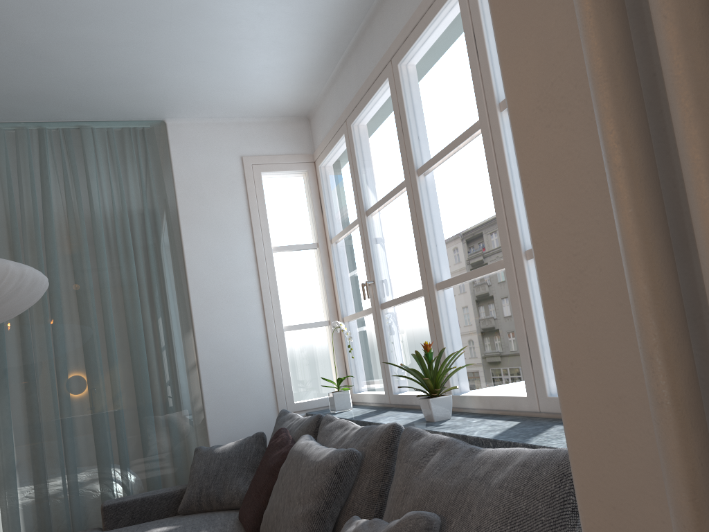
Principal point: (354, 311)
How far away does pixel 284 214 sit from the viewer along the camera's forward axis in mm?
31679

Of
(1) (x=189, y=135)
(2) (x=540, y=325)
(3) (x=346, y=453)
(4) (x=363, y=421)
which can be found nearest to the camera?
(3) (x=346, y=453)

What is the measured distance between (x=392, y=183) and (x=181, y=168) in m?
23.4

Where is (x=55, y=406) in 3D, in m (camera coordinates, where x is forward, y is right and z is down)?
(3.50, -1.71, 0.54)

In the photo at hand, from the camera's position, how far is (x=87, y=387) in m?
3.57

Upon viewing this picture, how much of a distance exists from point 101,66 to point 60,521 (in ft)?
8.14

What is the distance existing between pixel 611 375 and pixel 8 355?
12.1 ft

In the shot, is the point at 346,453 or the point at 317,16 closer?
the point at 346,453

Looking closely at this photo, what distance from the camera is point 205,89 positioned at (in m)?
3.58

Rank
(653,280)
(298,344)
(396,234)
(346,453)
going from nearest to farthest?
(653,280) < (346,453) < (396,234) < (298,344)

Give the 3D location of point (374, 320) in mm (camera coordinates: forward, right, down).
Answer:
(3486, 116, 47)

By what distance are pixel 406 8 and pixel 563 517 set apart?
2.35 m

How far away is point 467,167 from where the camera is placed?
25.7 meters

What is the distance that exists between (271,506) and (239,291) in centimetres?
183

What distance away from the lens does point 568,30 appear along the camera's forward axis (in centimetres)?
46

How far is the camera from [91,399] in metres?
3.57

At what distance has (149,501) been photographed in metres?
3.27

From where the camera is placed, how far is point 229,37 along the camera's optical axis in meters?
3.07

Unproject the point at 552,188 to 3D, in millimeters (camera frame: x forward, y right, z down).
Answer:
(493, 160, -99)

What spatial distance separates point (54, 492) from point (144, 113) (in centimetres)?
229

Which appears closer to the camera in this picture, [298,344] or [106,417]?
[106,417]

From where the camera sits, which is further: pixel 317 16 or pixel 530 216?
pixel 317 16

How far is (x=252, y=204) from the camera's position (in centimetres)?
401
